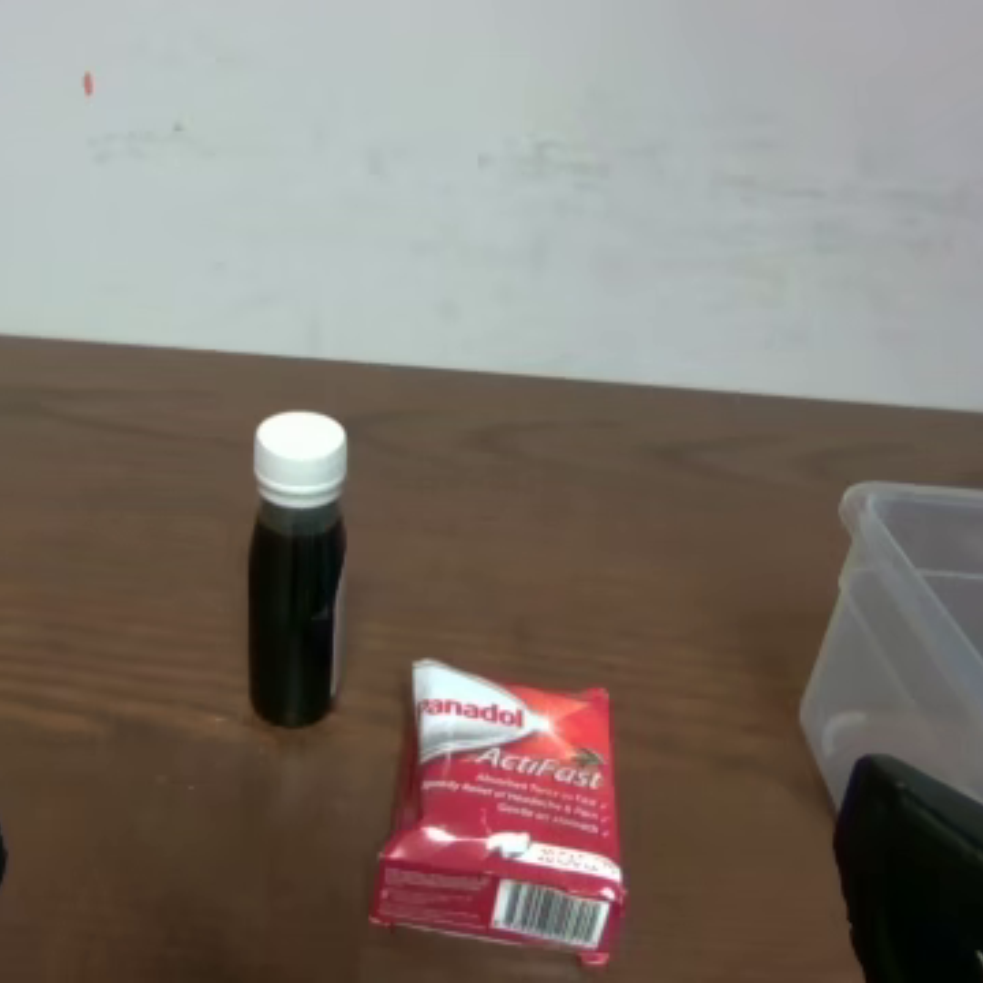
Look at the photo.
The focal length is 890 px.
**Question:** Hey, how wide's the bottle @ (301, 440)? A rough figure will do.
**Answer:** Edge to edge, the bottle @ (301, 440) spans 3 cm.

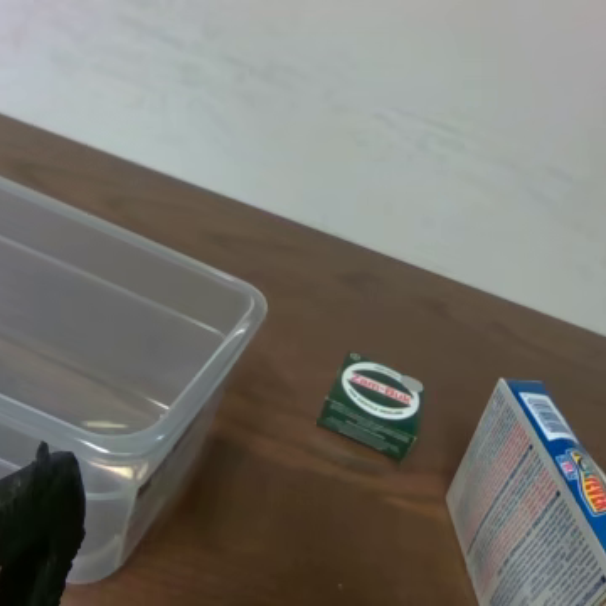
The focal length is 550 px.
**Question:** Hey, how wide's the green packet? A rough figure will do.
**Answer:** Edge to edge, the green packet spans 6 cm.

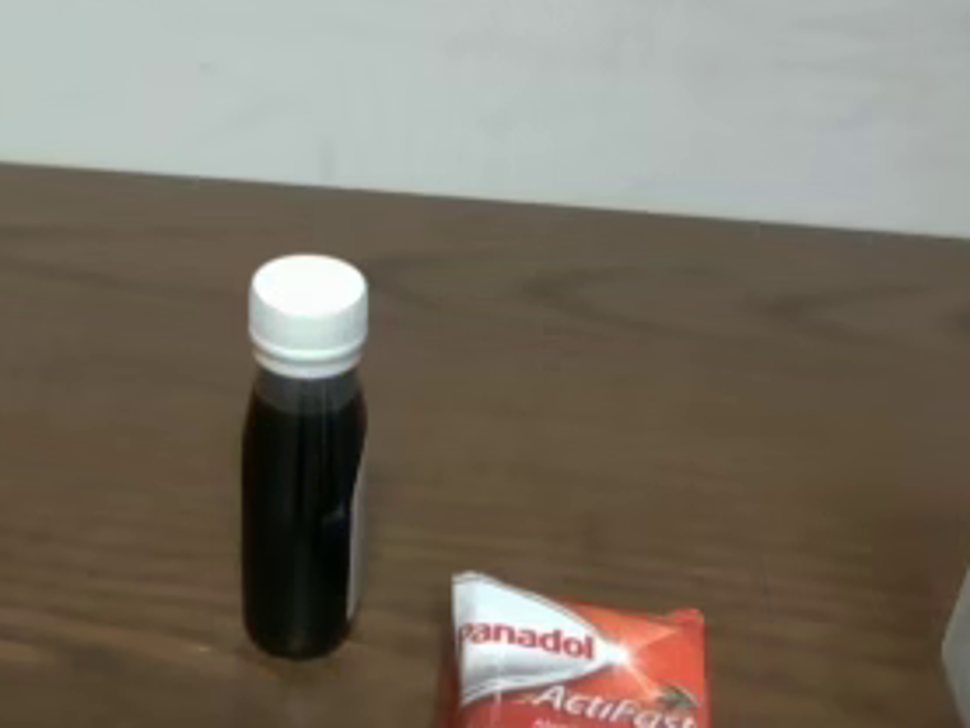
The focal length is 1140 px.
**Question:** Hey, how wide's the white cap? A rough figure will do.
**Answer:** Edge to edge, the white cap spans 3 cm.

